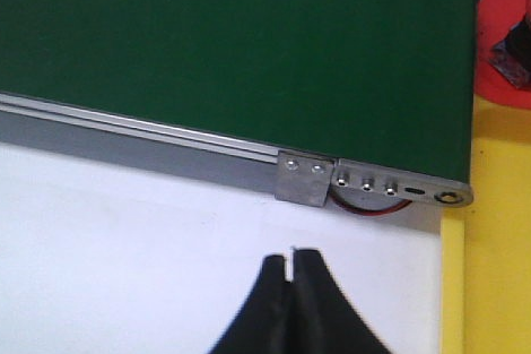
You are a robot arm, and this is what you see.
fingers to the long green conveyor belt forward along the gripper's axis: 250 millimetres.
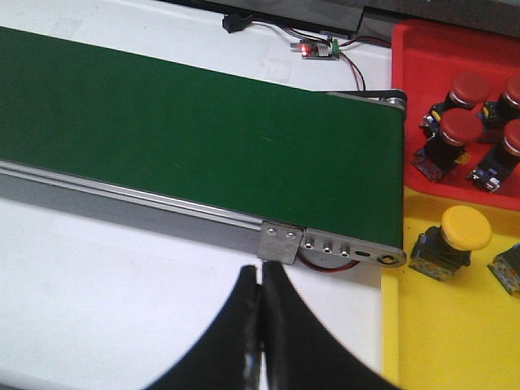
fingers to the yellow tray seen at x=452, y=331 forward along the gripper's axis: 180 millimetres.
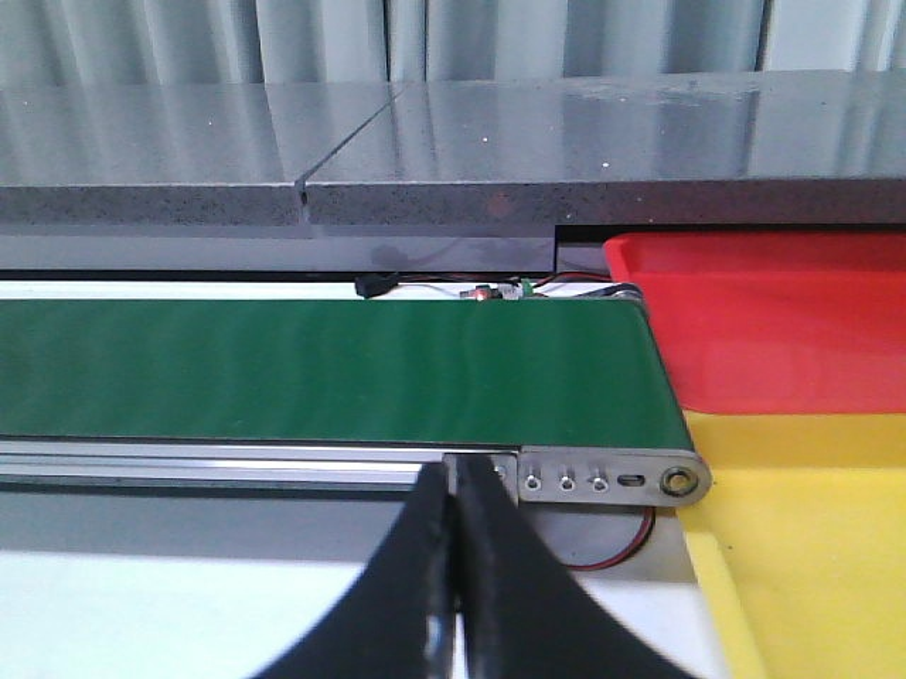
fingers to the yellow plastic tray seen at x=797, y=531 forward along the gripper's axis: 192 millimetres.
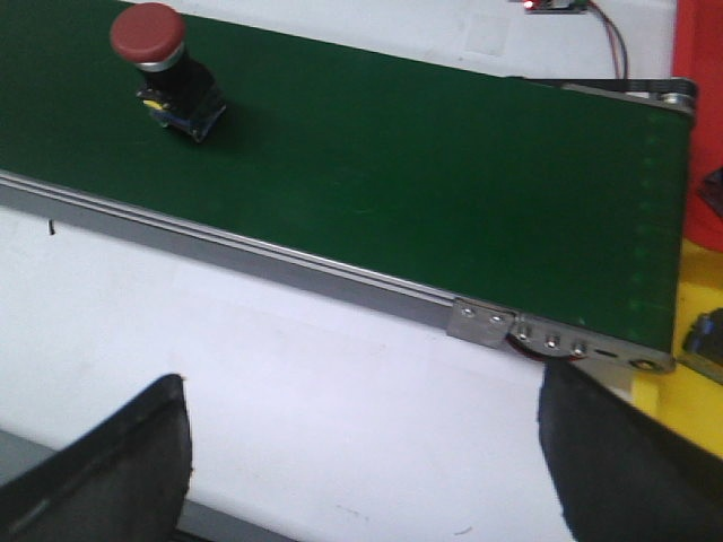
fingers to the green conveyor belt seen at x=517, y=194 forward along the gripper's axis: 212 millimetres.
